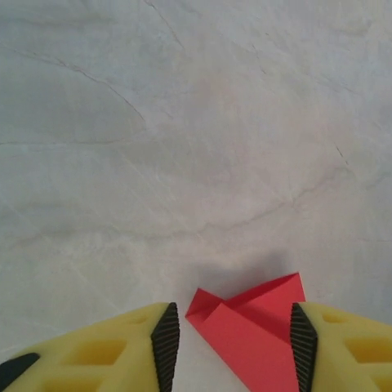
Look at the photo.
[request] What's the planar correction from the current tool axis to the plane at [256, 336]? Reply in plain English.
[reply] Translate 1.4 centimeters to the right and 8.2 centimeters down.
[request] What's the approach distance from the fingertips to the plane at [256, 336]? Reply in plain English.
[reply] 6.3 centimeters ahead.
